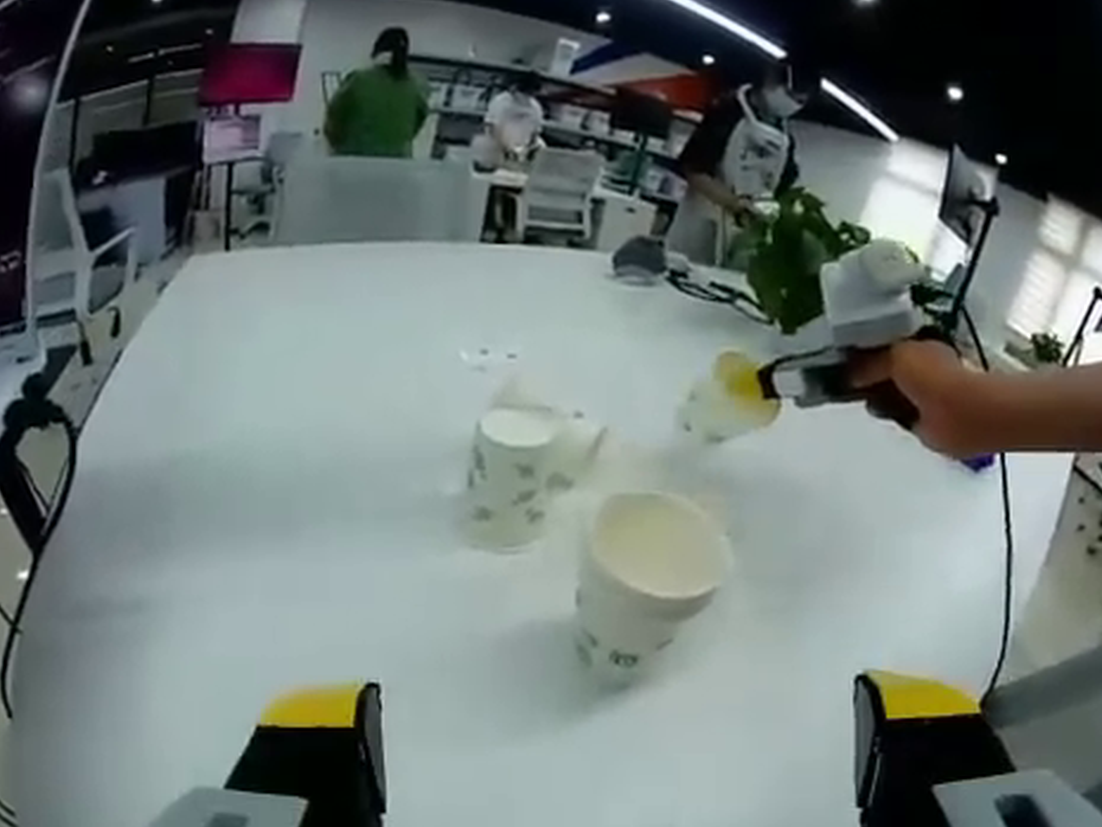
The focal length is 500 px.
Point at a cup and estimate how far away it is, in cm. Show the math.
Position in the image: (657, 558)
Endpoints: (587, 533), (684, 624)
Apparent size = √((684 − 587)² + (624 − 533)²) = 133 px
Actual size ≈ 6.4 cm
Depth = focal length × actual size ÷ apparent size = 500 × 6.4 ÷ 133 = 24.1 cm
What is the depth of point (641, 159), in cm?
366.1
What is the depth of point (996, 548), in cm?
51.6
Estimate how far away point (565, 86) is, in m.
4.100
